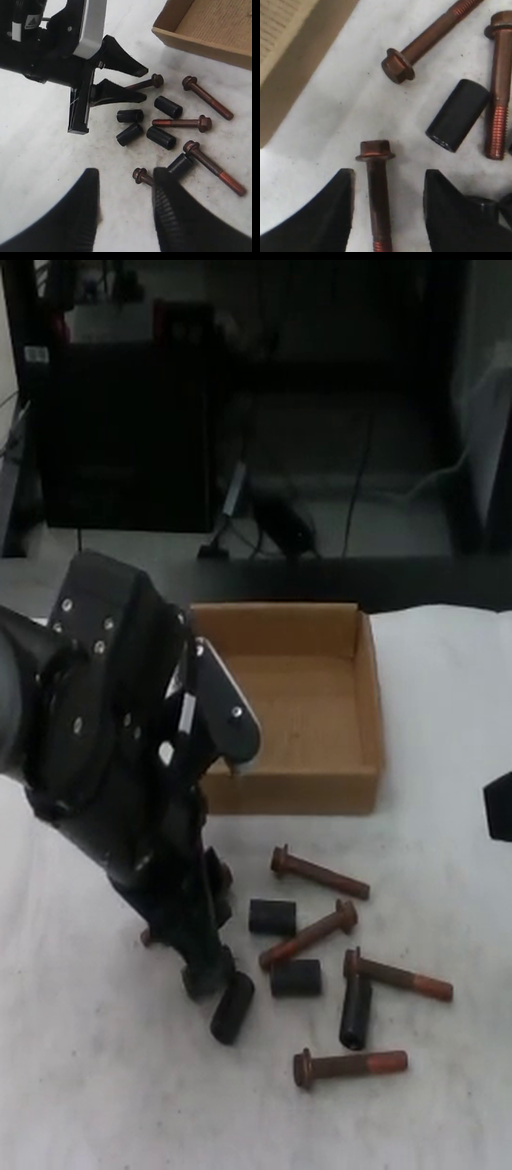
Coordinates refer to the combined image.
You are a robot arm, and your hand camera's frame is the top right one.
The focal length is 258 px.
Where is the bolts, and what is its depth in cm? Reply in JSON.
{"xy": [498, 89], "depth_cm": 13.1}
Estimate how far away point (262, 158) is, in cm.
14.5
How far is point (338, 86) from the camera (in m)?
0.148
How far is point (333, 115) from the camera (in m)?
0.145
